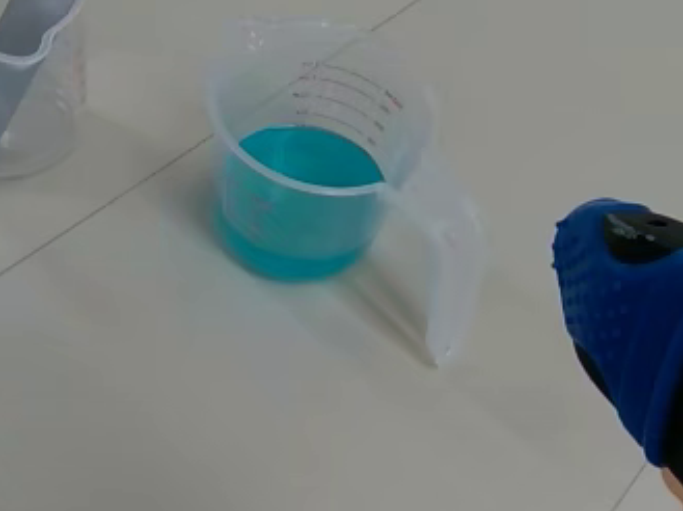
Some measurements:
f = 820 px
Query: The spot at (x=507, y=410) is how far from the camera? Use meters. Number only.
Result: 0.356
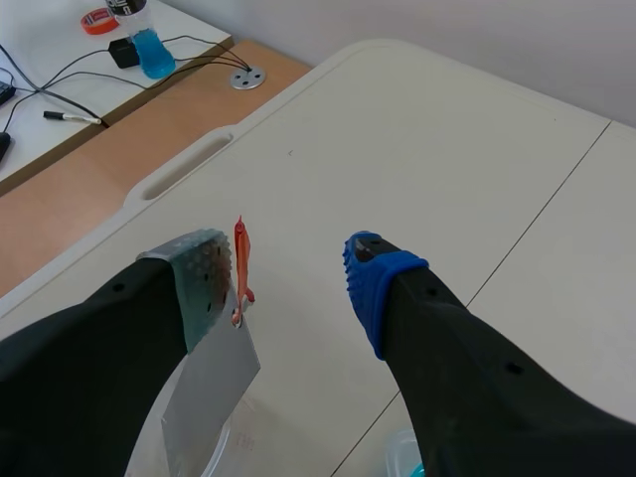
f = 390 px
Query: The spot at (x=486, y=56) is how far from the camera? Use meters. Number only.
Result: 0.517
